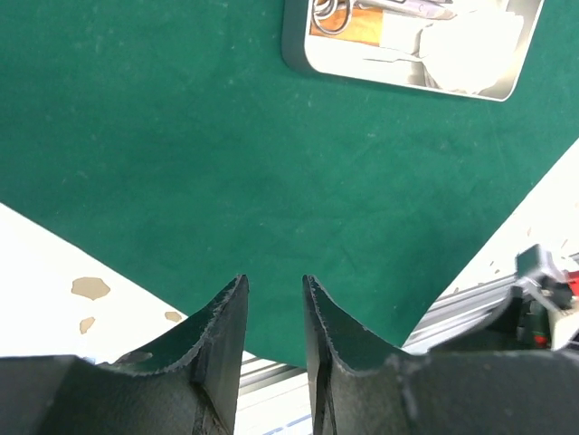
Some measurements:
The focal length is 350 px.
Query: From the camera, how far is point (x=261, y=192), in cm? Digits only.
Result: 23.8
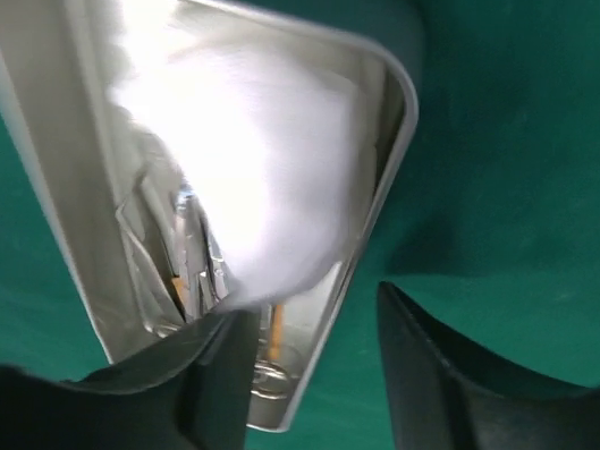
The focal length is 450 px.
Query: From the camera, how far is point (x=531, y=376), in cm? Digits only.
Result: 6.9
